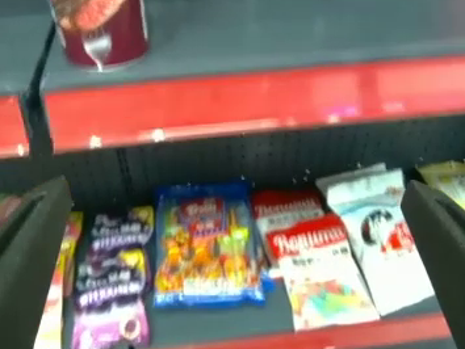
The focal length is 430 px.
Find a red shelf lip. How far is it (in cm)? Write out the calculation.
Pixel: (241, 102)
Edge pixels: (335, 66), (340, 123)
Size in the image = √((340 - 335)² + (123 - 66)²) = 57 px
Actual size ≈ 4.1 cm
Depth = focal length · actual size / size in the image = 430 · 4.1 / 57 = 30.9 cm
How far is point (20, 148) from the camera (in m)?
0.309
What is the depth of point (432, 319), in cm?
61.5
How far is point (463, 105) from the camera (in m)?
0.321
